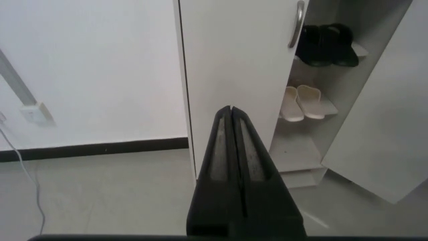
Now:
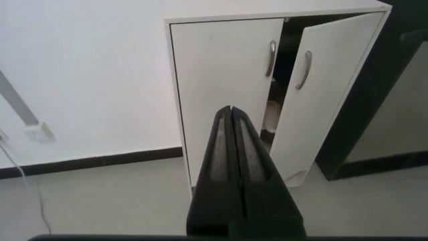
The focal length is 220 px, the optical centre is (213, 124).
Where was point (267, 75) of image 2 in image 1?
[290, 47]
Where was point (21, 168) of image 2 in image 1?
[18, 151]
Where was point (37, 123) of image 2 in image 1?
[34, 103]
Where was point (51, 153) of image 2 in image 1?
[50, 137]
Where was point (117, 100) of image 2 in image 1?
[120, 82]
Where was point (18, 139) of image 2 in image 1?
[15, 120]
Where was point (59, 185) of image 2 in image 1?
[57, 172]
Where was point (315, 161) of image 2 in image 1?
hidden
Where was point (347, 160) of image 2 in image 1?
hidden
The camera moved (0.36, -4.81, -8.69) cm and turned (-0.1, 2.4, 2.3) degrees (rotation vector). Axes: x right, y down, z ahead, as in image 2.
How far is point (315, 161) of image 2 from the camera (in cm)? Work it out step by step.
In image 1: hidden, so can't triangulate
Depth by eye ≈ 115.2 cm
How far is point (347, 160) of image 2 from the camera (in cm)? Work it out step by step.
In image 1: hidden, so can't triangulate
Depth by eye ≈ 95.5 cm
